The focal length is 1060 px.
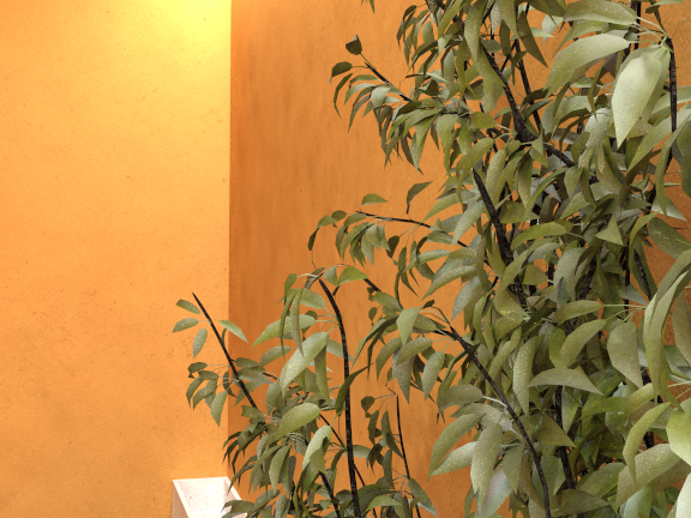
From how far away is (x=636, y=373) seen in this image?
0.86m

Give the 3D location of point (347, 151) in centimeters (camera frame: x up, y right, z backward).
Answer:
(30, 0, -299)

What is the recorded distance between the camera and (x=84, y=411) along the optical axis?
469cm

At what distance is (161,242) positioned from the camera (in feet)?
15.5

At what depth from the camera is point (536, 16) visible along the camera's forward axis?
6.10 feet

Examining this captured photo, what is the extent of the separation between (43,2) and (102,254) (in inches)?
44.4

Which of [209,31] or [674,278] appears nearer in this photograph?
[674,278]

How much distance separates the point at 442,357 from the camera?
4.75 ft

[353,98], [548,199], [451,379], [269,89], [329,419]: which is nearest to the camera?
[451,379]

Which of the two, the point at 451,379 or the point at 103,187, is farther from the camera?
the point at 103,187

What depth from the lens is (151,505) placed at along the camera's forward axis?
4.81 meters

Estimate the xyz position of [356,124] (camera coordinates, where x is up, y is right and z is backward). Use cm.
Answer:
(37, 3, -289)

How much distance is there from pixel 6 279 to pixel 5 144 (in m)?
0.59

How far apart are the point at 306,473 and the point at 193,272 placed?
3.57 m

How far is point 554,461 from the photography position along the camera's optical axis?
1.05 metres

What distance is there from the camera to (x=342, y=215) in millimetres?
1862

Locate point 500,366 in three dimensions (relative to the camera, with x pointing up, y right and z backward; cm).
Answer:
(-11, 15, -107)

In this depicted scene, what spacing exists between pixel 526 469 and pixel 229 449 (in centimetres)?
97

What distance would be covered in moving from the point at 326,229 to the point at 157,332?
1.78m

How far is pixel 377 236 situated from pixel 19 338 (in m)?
3.22

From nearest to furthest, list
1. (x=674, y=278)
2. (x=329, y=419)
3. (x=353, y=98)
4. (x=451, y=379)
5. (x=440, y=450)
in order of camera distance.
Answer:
(x=674, y=278) < (x=440, y=450) < (x=451, y=379) < (x=353, y=98) < (x=329, y=419)

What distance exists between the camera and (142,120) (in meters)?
4.65

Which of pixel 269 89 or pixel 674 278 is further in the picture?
pixel 269 89
